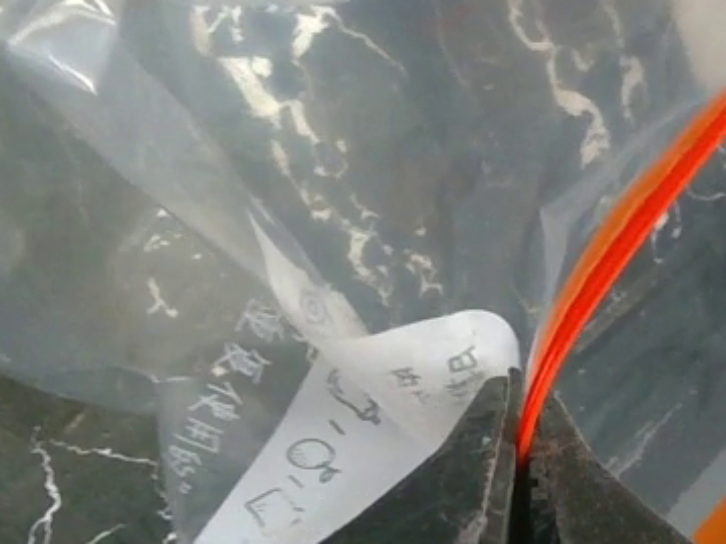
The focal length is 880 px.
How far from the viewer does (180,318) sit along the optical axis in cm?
32.4

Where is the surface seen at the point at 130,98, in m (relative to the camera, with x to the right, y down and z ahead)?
(-0.075, -0.058, 0.310)

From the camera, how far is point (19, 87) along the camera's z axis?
292 millimetres

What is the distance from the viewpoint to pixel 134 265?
31.5 centimetres

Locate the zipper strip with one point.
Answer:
(642, 219)

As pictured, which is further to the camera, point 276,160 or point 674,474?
point 674,474

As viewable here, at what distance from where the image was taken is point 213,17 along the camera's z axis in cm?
32.3

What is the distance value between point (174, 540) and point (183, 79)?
0.16 meters

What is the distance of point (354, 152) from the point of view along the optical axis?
34.3 cm

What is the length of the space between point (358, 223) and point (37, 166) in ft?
0.36

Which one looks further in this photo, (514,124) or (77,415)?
(514,124)

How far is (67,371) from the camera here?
0.31 metres

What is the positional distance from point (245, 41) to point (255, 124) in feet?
0.10

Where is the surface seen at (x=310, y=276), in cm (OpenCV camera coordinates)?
(-1.8, 0.2, 33.6)

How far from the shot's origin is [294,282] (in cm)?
33.4

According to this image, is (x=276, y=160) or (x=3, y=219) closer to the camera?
(x=3, y=219)

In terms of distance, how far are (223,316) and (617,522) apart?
0.26 meters

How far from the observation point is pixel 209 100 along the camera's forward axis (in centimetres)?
32.4
